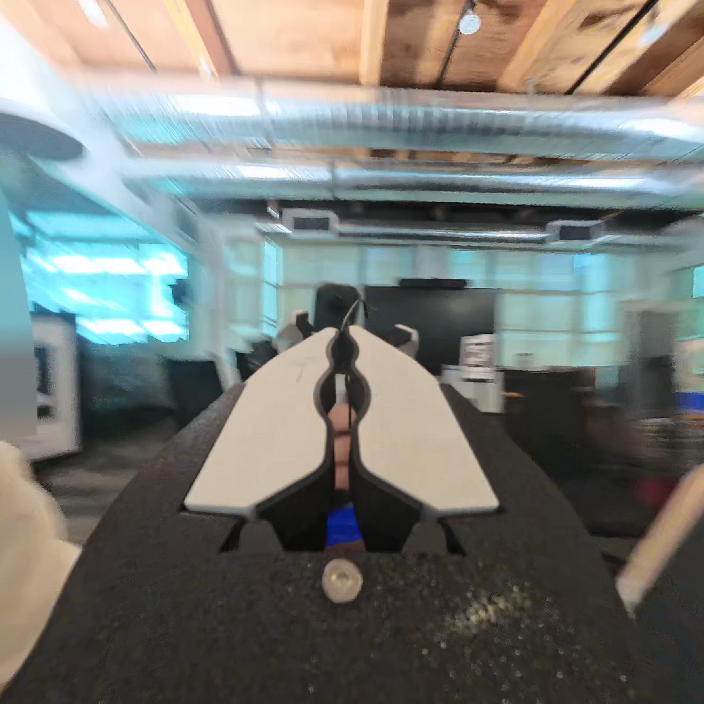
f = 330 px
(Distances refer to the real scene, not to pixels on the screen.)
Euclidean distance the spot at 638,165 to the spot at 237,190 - 4.2 m.
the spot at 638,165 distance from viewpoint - 3.4 m.
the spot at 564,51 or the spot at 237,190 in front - The spot at 564,51.
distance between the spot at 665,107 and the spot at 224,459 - 4.1 m.
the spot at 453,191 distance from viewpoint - 3.4 m.
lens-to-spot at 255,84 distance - 2.5 m.
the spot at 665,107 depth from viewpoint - 2.6 m.
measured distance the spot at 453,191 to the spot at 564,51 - 1.2 m.
